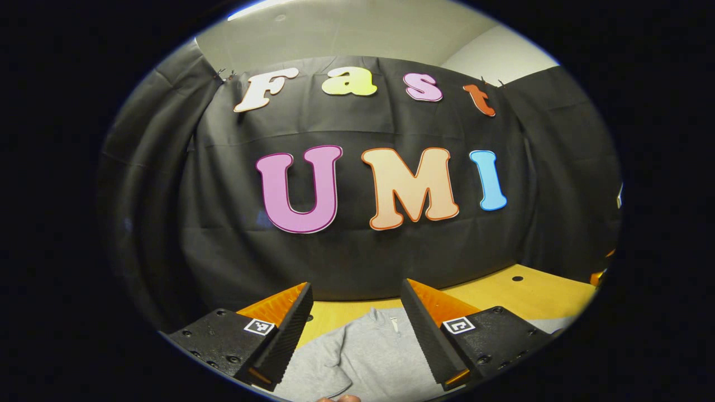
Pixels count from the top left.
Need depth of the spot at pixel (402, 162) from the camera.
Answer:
Looking through the camera, the spot at pixel (402, 162) is about 58.5 centimeters away.
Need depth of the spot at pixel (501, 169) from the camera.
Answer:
Looking through the camera, the spot at pixel (501, 169) is about 60.7 centimeters away.
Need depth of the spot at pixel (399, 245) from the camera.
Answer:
Looking through the camera, the spot at pixel (399, 245) is about 59.0 centimeters away.
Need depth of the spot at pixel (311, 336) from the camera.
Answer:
Looking through the camera, the spot at pixel (311, 336) is about 35.4 centimeters away.
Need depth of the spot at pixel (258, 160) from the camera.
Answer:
Looking through the camera, the spot at pixel (258, 160) is about 56.4 centimeters away.
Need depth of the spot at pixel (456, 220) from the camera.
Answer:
Looking through the camera, the spot at pixel (456, 220) is about 57.8 centimeters away.
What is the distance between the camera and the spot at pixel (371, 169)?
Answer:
The spot at pixel (371, 169) appears at a camera distance of 58.1 centimeters.
